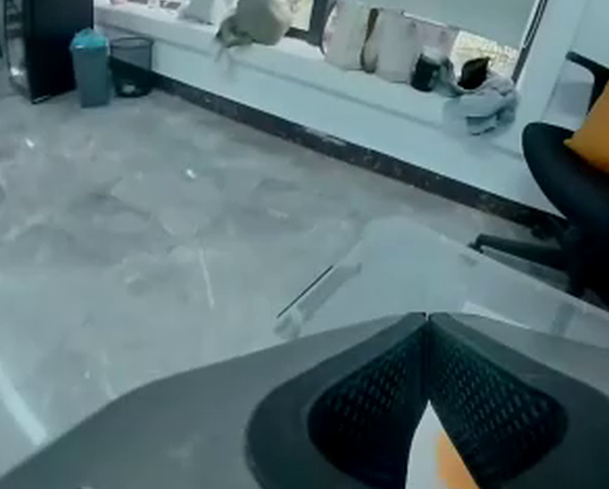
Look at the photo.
- whats closer to the camera point (358, 138) or point (358, 9)
Format: JSON
- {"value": "point (358, 9)"}
- Say the depth of point (479, 11). Use cm. Format: JSON
- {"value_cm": 81.4}
- What's the camera-distance offset of point (210, 59) beyond point (379, 82), in cm? Format: JSON
- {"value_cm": 32.3}
